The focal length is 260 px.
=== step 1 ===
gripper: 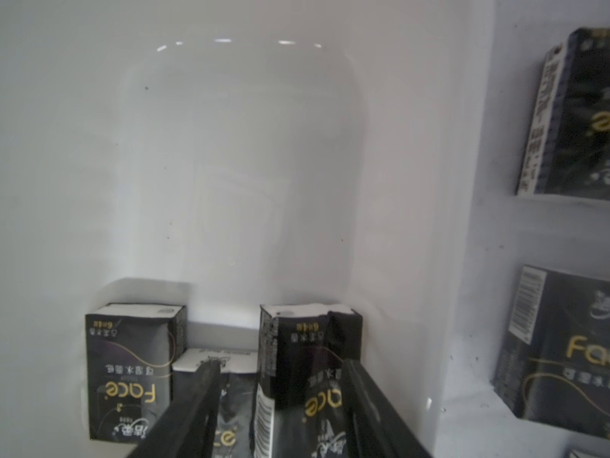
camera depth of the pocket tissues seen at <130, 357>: 11.9 cm.
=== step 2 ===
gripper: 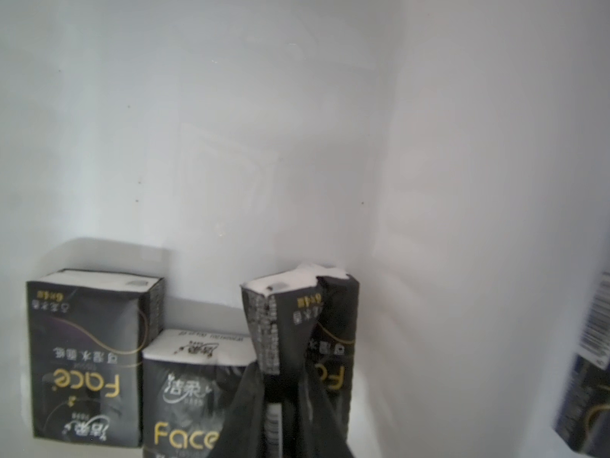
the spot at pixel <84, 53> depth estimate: 9.6 cm.
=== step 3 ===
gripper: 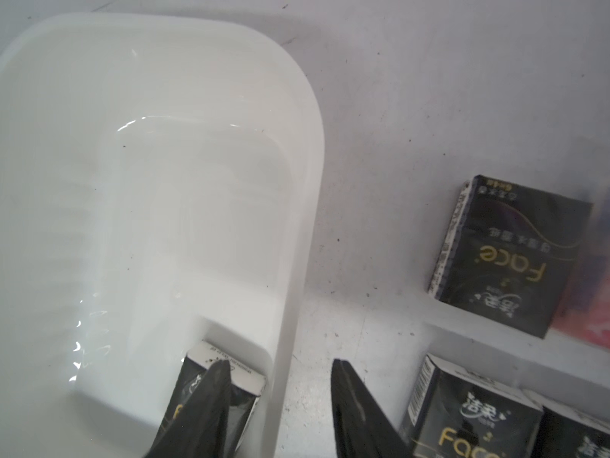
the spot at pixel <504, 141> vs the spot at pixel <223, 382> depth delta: 7.0 cm.
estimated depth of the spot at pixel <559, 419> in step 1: 11.9 cm.
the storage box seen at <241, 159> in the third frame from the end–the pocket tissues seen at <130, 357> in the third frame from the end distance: 10.8 cm.
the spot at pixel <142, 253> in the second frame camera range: 10.8 cm.
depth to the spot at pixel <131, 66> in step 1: 13.4 cm.
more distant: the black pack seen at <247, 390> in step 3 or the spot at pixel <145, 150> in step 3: The spot at pixel <145, 150> in step 3.
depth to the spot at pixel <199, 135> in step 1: 13.5 cm.
